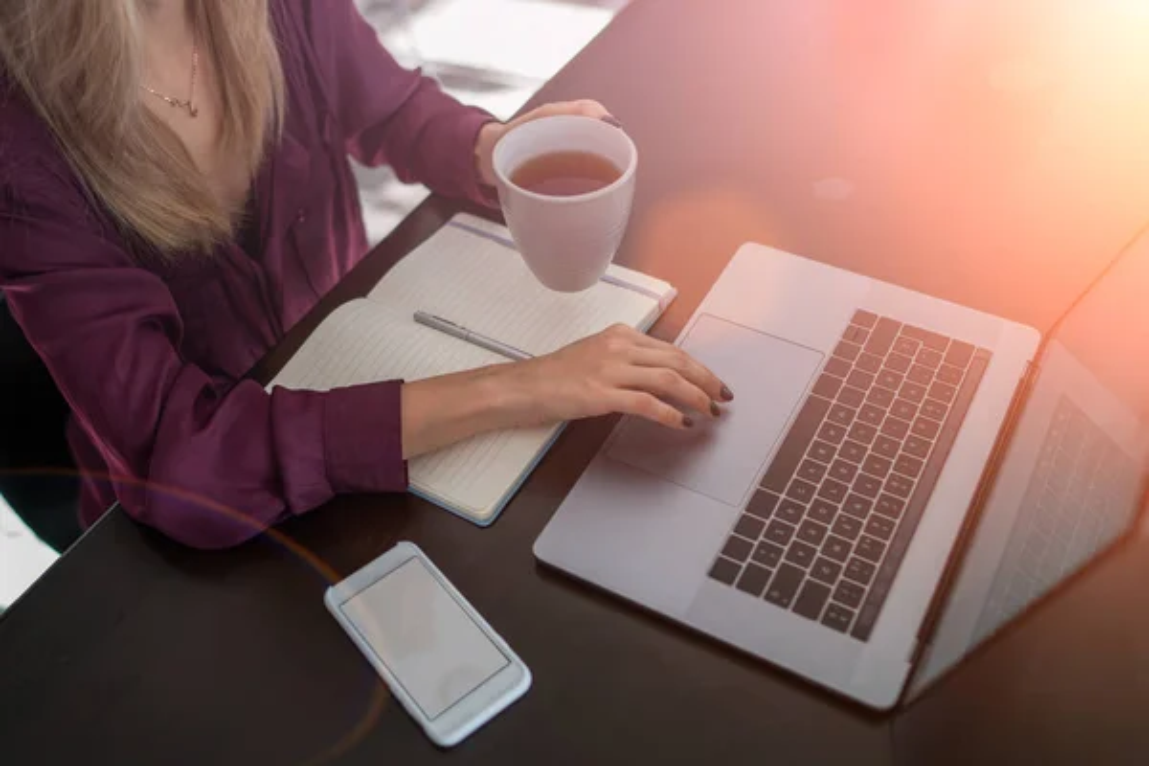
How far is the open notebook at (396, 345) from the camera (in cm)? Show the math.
Opposite edges: (618, 265), (428, 501)
Physical span across the line of sight ≈ 25.7 cm
Span in the image = √((618 - 428)² + (501 - 265)²) = 303 px
Focal length ≈ 950 px
Depth = focal length · physical span / span in the image = 950 · 25.7 / 303 = 80.6 cm
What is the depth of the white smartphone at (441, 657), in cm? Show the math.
Opposite edges: (364, 565), (491, 719)
Physical span across the line of sight ≈ 12.8 cm
Span in the image = √((491 - 364)² + (719 - 565)²) = 200 px
Depth = focal length · physical span / span in the image = 950 · 12.8 / 200 = 60.8 cm
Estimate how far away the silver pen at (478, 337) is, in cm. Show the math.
Opposite edges: (413, 313), (528, 359)
Physical span across the line of sight ≈ 10.4 cm
Span in the image = √((528 - 413)² + (359 - 313)²) = 124 px
Depth = focal length · physical span / span in the image = 950 · 10.4 / 124 = 79.7 cm
